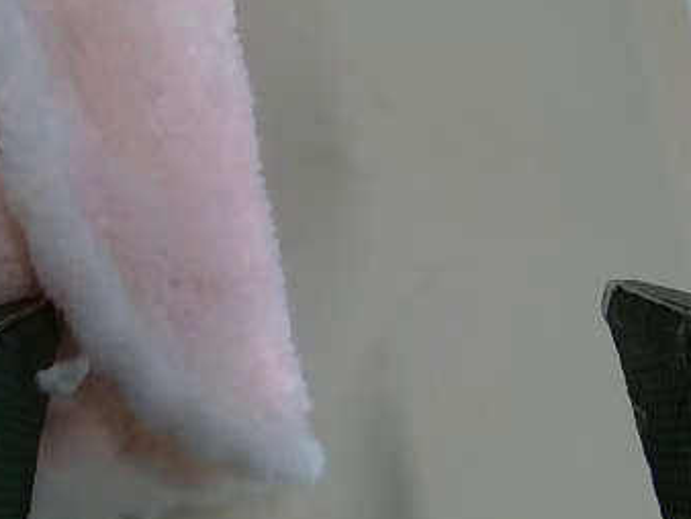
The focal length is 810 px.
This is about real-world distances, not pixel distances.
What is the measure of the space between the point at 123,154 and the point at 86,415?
0.034 metres

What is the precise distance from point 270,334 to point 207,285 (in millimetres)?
14

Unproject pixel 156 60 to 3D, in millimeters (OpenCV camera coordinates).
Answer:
(-25, -27, 106)

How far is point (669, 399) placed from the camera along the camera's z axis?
0.091 meters

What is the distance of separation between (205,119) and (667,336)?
0.064 meters

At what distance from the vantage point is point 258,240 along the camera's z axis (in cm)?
11.7

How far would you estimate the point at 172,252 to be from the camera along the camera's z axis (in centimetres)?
10.3

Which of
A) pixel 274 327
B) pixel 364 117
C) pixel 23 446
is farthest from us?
pixel 364 117

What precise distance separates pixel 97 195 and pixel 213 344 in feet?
0.084

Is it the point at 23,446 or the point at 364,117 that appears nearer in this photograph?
the point at 23,446

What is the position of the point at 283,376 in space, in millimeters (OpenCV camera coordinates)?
(-9, 17, 119)

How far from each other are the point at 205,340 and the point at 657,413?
0.055 meters

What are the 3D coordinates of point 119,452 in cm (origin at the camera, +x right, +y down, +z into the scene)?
(-3.1, 2.6, 10.6)

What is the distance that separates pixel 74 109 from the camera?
0.097 metres

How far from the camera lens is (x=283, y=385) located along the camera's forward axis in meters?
0.119

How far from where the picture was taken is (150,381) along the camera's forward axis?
0.098 m

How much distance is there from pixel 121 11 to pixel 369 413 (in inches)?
4.10

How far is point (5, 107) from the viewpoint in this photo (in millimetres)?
92

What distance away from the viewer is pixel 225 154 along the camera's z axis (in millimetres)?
113

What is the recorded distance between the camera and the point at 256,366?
0.114 metres

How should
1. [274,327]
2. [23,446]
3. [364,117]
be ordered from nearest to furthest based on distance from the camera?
[23,446] → [274,327] → [364,117]
